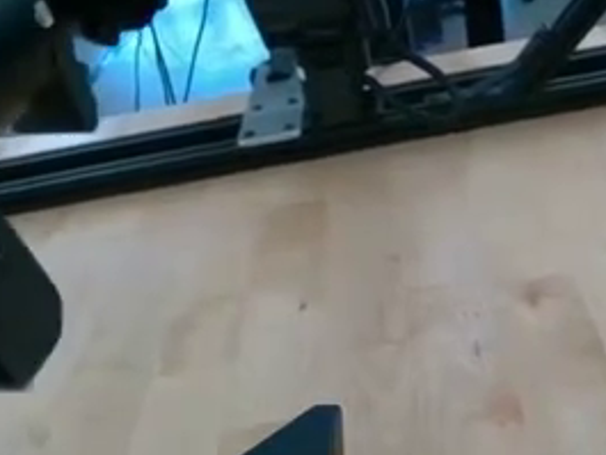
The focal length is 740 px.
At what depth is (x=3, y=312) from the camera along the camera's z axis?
0.476 feet

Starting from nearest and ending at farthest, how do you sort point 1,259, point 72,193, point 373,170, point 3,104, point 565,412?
point 1,259 < point 3,104 < point 565,412 < point 373,170 < point 72,193

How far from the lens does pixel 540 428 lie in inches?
11.91

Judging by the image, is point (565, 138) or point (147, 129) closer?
point (565, 138)

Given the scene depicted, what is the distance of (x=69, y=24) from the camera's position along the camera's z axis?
26.3cm

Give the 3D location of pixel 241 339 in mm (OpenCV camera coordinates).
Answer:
(-33, 62, 413)

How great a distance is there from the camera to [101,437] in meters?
0.372

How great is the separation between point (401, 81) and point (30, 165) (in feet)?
1.052

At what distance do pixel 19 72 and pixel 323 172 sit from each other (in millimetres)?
342

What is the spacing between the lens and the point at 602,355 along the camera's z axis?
0.330 metres

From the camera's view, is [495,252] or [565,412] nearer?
[565,412]

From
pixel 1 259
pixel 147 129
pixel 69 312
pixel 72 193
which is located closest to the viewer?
pixel 1 259

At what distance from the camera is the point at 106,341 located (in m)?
0.445

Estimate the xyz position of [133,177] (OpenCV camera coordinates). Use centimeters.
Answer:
(-13.0, -3.8, 61.2)

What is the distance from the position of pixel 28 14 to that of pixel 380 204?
299 mm

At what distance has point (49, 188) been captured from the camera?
624 mm

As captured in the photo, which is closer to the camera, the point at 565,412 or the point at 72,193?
the point at 565,412

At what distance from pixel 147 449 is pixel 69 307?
0.159 meters

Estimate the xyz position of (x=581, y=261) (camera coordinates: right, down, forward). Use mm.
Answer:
(155, 18, 395)

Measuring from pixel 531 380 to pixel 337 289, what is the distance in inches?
5.45

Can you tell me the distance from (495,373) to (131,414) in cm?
18.4

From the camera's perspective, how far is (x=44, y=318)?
0.152 meters

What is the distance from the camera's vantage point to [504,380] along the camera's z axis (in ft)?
1.091
